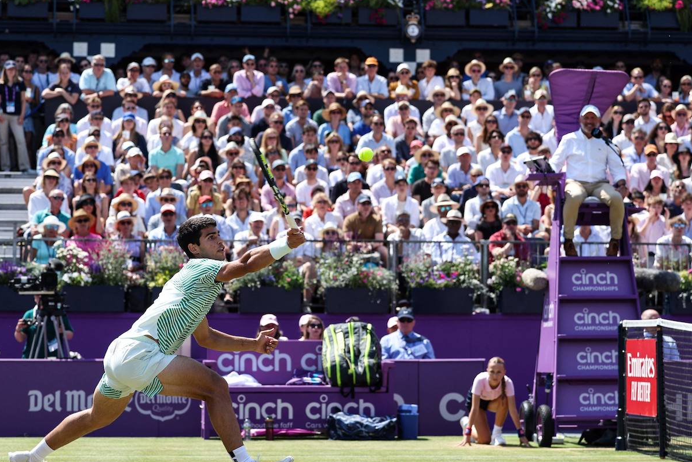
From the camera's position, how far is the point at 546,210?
1668 centimetres

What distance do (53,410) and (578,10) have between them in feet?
53.0

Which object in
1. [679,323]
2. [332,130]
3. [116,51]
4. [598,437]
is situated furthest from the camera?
[116,51]

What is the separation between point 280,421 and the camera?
13647 millimetres

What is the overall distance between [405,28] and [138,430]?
533 inches

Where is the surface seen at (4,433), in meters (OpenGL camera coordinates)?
(-3.94, -2.33, -13.91)

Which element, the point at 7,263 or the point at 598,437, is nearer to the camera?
the point at 598,437

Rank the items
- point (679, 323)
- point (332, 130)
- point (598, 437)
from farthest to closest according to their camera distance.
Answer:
point (332, 130), point (598, 437), point (679, 323)

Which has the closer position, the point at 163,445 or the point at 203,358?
the point at 163,445

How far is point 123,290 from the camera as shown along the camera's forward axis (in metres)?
15.5

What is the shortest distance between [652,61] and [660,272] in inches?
550

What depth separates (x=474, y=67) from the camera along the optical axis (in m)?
22.3

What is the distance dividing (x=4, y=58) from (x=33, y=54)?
0.67 meters

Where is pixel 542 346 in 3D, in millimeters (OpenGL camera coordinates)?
(2207, -1294, -13568)

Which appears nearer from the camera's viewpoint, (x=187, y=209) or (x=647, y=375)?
(x=647, y=375)

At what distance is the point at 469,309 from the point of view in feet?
52.1

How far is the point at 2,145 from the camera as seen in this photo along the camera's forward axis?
20813 millimetres

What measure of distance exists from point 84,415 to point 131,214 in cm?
904

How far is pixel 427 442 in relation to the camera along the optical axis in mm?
13087

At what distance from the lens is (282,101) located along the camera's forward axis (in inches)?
835

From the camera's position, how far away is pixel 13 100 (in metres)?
20.6

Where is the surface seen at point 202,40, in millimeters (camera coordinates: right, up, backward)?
(-2967, 3938, -25030)

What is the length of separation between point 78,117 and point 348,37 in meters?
6.92
